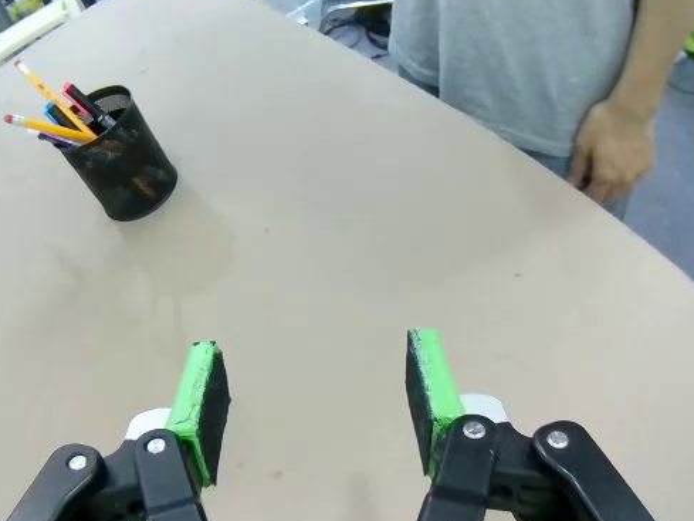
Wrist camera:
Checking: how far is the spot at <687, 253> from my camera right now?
The camera is separated from the spot at <687, 253> by 1.192 m.
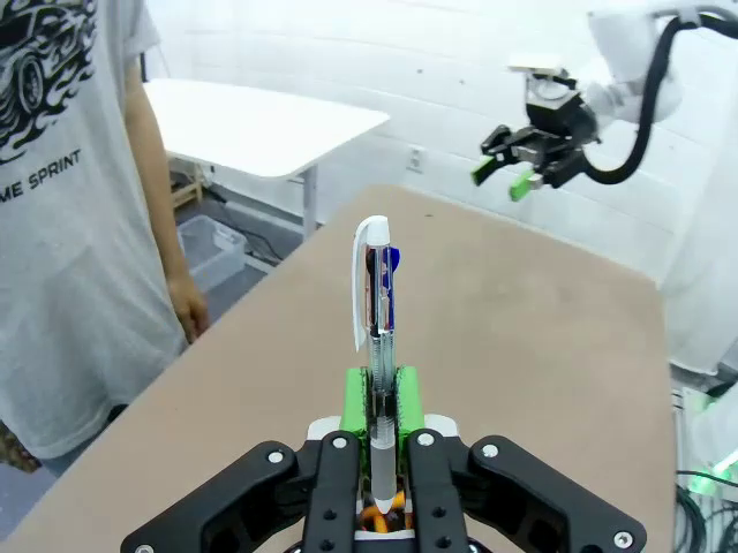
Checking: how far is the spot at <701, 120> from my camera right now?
The camera is separated from the spot at <701, 120> by 1.058 m.
